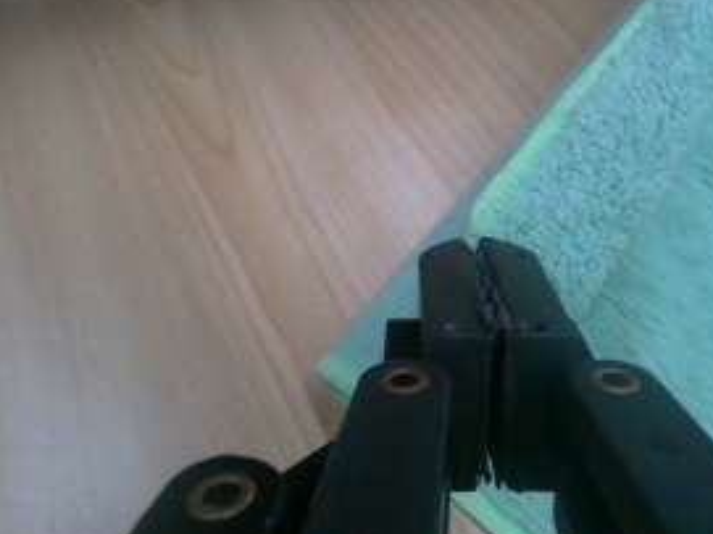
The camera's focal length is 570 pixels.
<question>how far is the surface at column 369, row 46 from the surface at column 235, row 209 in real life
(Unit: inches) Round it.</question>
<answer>I get 3 inches.</answer>
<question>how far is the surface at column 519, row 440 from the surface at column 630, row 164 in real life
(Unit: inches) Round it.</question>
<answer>I get 4 inches.</answer>
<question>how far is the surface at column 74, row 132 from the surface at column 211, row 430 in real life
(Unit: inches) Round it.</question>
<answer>I get 4 inches.</answer>
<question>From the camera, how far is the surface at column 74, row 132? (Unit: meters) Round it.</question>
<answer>I'd say 0.20 meters.</answer>
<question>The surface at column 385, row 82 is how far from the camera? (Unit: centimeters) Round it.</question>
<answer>The camera is 20 centimeters from the surface at column 385, row 82.</answer>
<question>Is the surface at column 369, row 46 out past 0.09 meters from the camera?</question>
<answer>yes</answer>
